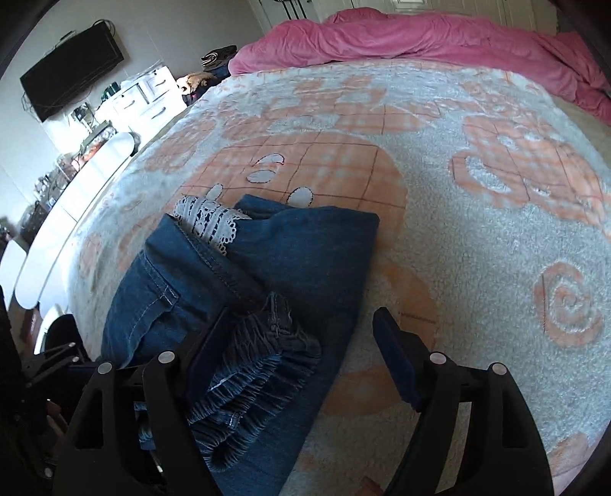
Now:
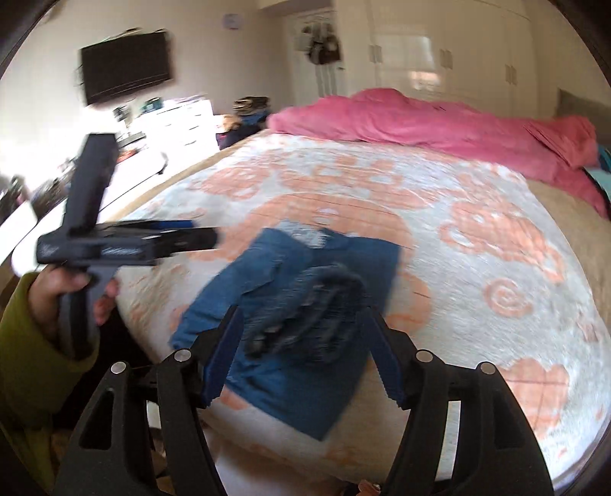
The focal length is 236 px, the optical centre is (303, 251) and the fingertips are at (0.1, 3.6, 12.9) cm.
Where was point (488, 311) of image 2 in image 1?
[540, 343]
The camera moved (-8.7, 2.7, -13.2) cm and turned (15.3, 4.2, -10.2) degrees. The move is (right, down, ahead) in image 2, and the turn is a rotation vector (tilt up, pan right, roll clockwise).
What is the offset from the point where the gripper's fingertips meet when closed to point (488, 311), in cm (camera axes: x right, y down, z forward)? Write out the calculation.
Same point in image 1: (540, 343)
Lens distortion: too large to triangulate
Depth ≈ 19.3 cm
Right of the camera ≈ 20.3 cm
Down from the camera ≈ 6.6 cm
From the fingertips = (right, down, depth) − fingertips = (20.3, 6.6, 19.3) − (0.1, 3.6, 12.9) = (20.2, 3.0, 6.4) cm
Between the fingers? no
